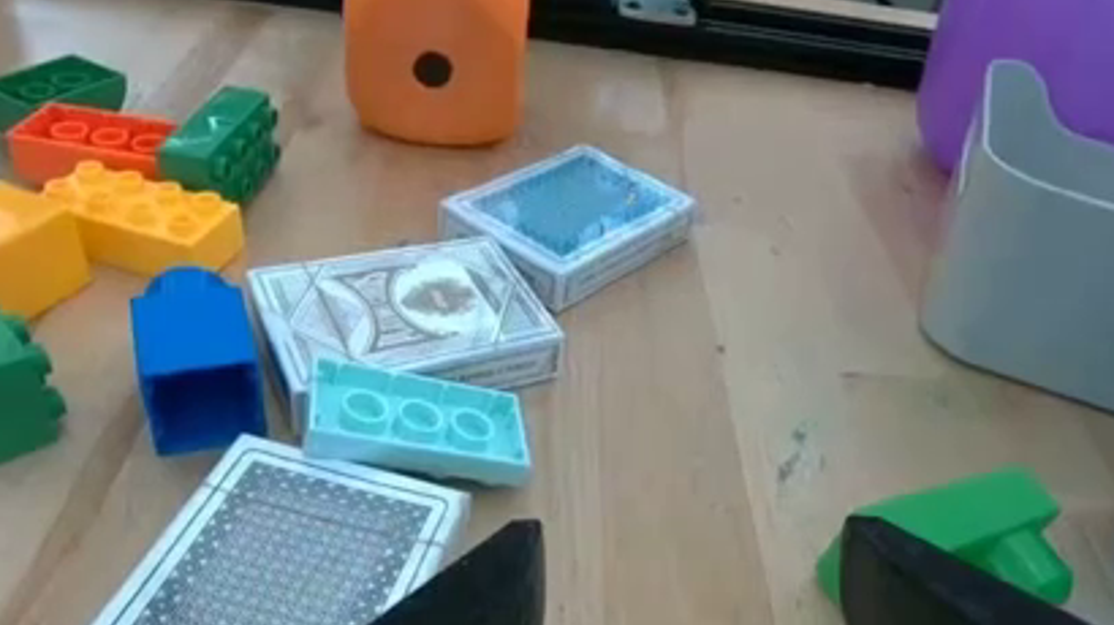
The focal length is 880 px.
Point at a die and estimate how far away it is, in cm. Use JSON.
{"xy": [433, 6], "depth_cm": 37.8}
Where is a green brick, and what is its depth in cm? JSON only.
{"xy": [216, 153], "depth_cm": 33.1}
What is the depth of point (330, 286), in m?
0.30
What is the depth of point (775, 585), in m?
0.25
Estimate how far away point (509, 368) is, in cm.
29.2
